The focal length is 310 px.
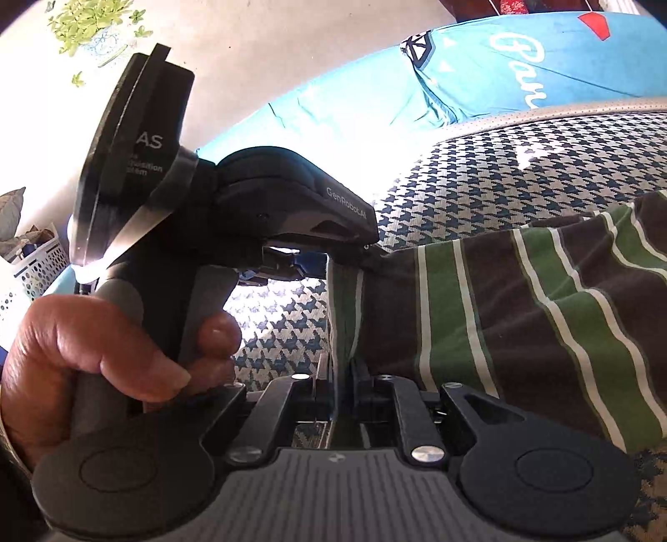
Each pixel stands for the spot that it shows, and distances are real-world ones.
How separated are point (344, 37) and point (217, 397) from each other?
1365 millimetres

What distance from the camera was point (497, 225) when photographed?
0.874 feet

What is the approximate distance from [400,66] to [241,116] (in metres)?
0.713

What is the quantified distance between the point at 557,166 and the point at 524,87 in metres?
0.172

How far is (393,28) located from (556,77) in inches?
43.22

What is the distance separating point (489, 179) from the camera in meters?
0.325

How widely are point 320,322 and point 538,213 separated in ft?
0.789

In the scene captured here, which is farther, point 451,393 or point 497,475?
point 451,393

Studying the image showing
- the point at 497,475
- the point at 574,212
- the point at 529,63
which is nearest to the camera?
the point at 497,475

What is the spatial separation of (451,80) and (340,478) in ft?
1.713

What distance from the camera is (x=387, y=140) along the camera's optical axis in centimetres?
47.6

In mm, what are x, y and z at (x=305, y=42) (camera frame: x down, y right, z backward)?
(-936, -113, -903)

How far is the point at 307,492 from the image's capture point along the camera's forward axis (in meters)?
0.046

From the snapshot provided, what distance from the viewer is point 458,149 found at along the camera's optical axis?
412 millimetres

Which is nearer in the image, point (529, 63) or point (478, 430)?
point (478, 430)

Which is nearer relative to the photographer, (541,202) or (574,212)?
(574,212)

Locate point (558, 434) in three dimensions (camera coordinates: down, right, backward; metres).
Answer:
(0.034, 0.052, -0.052)

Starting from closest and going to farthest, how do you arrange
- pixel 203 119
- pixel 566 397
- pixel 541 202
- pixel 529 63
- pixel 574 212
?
1. pixel 566 397
2. pixel 574 212
3. pixel 541 202
4. pixel 529 63
5. pixel 203 119

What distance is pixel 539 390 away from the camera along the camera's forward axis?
131 mm

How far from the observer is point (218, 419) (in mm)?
67

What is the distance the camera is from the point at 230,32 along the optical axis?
0.769 meters

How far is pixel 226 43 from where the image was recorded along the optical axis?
78.4cm

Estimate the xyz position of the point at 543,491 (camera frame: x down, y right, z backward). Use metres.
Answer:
(0.036, 0.038, -0.038)
